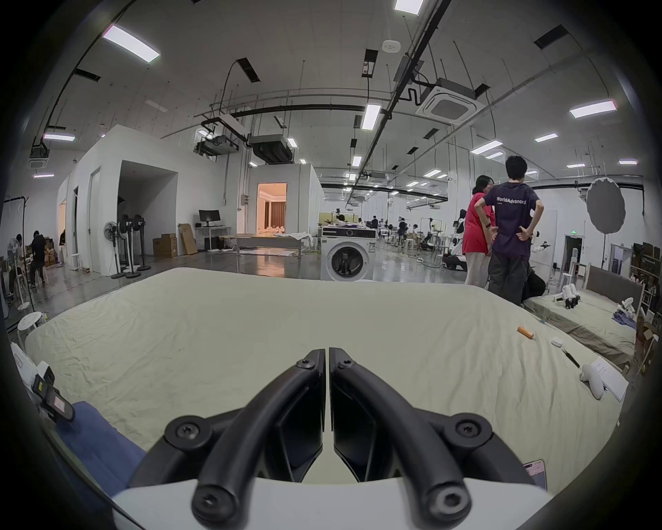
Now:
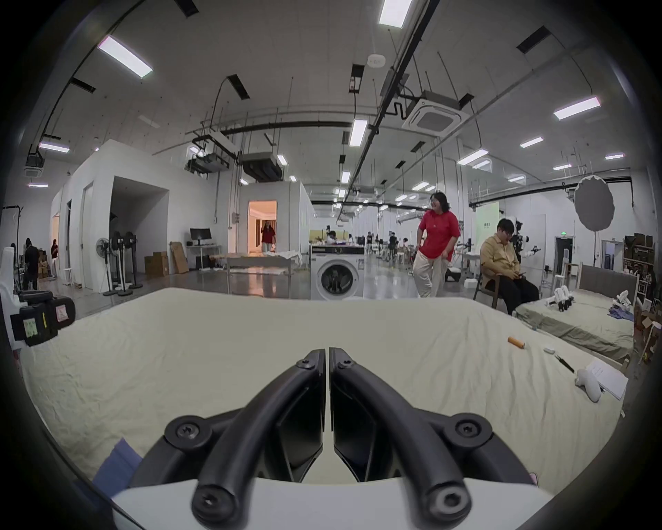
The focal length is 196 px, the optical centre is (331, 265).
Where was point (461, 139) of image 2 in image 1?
[475, 129]
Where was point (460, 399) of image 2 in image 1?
[473, 381]
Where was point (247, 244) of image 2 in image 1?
[256, 225]
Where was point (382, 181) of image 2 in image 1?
[394, 166]
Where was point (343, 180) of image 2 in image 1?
[354, 164]
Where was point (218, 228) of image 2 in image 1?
[227, 210]
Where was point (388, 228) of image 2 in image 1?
[398, 213]
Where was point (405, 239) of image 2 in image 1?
[415, 226]
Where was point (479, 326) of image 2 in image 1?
[489, 314]
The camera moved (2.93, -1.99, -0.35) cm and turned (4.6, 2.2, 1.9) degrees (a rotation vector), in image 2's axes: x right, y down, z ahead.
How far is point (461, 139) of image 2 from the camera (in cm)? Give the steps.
Same point in image 1: (475, 129)
Lens distortion: too large to triangulate
Estimated depth ≈ 566.4 cm
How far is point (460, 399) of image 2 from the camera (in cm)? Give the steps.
Same point in image 1: (473, 381)
Lens distortion: too large to triangulate
Estimated depth ≈ 29.8 cm
